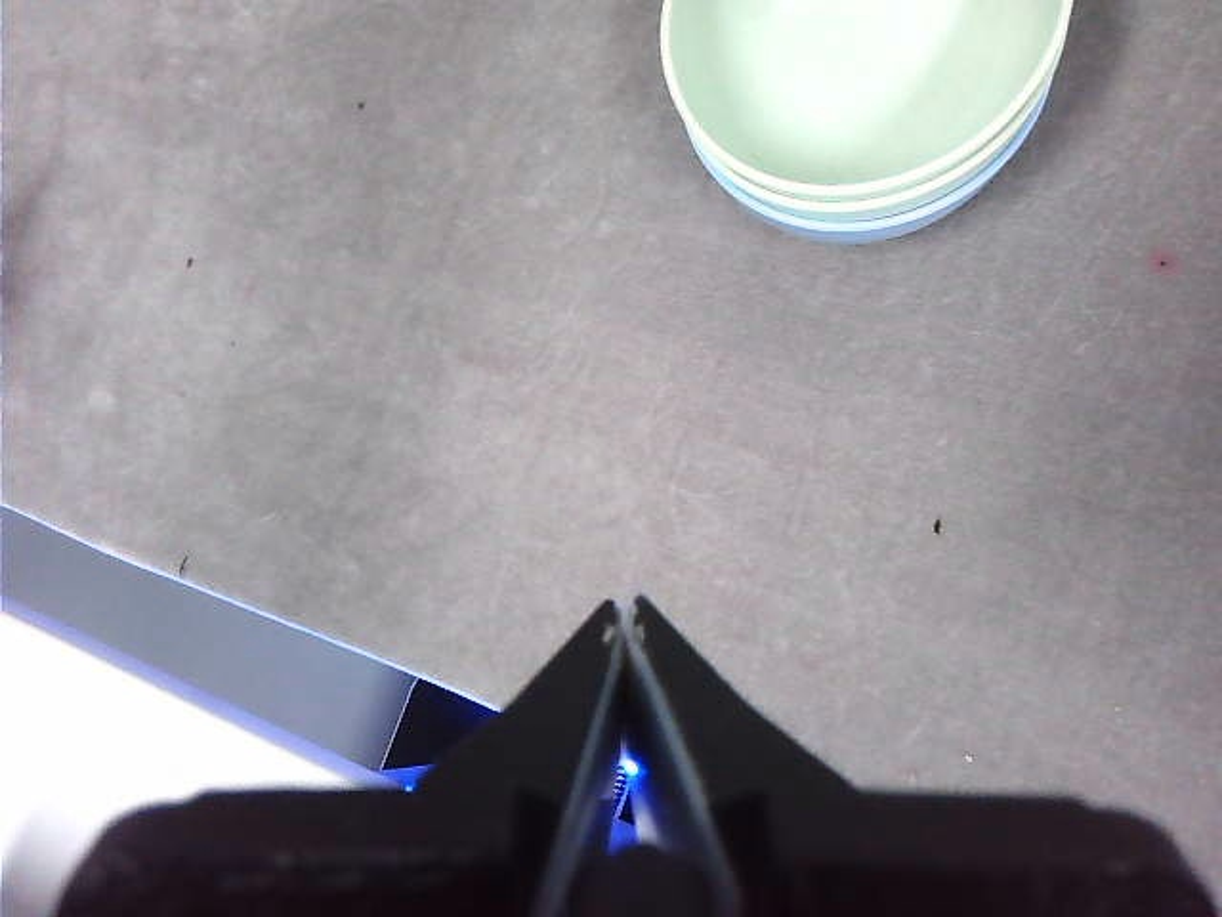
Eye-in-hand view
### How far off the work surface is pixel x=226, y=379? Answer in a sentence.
Measured up from the work surface, pixel x=226, y=379 is at 0.000 meters.

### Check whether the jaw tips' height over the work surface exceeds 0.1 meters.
Yes

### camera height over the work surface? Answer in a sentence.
The camera is 0.359 meters above the work surface.

